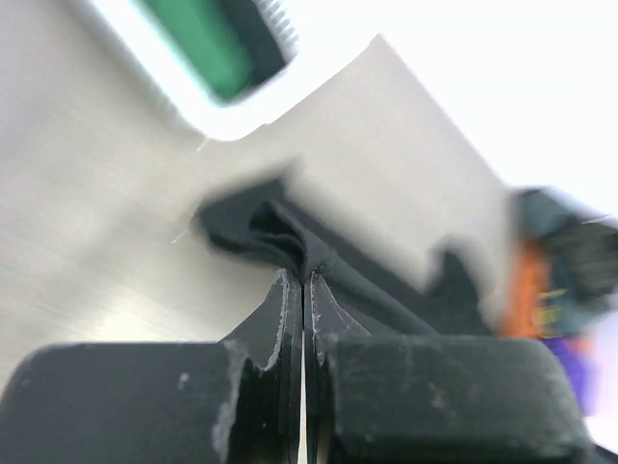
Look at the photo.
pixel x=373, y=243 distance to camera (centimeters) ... 53.3
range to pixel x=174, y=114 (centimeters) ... 38.3
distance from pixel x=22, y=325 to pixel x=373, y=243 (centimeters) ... 39.9
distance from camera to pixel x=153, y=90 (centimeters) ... 37.2
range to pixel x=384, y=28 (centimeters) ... 62.4
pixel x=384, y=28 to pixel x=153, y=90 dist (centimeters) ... 42.5
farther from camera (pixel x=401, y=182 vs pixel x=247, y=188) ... pixel x=401, y=182
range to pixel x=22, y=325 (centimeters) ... 28.5
